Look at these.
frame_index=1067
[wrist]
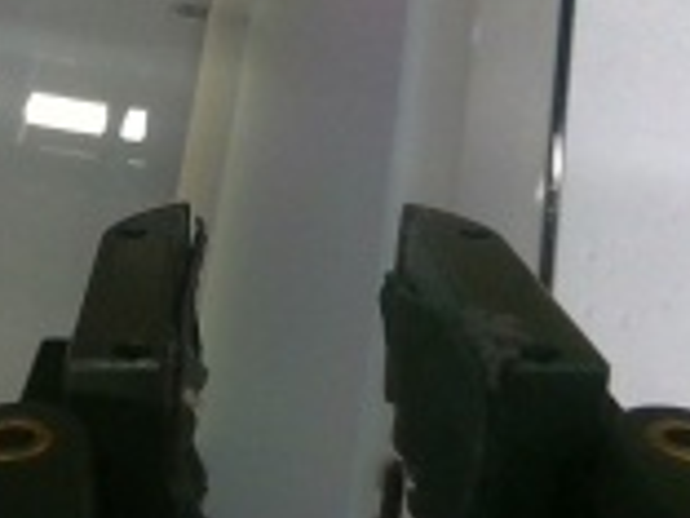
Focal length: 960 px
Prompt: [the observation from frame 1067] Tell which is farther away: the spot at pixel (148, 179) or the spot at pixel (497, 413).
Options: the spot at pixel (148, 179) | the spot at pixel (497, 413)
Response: the spot at pixel (148, 179)

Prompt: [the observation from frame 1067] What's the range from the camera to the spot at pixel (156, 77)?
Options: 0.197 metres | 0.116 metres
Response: 0.197 metres

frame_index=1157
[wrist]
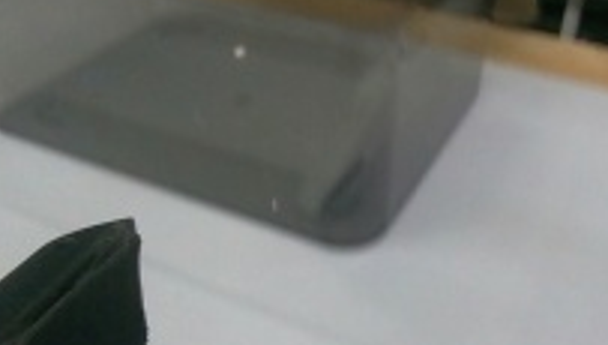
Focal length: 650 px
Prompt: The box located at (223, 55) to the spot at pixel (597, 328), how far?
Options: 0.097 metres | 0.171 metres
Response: 0.171 metres

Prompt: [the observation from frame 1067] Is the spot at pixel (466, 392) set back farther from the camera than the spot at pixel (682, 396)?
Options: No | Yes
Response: No

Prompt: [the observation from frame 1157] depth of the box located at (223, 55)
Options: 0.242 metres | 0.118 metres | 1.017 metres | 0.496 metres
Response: 0.242 metres

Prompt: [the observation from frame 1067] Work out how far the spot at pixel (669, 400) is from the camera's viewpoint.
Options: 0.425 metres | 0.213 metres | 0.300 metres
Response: 0.213 metres

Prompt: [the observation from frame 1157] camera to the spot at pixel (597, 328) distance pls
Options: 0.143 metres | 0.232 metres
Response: 0.232 metres

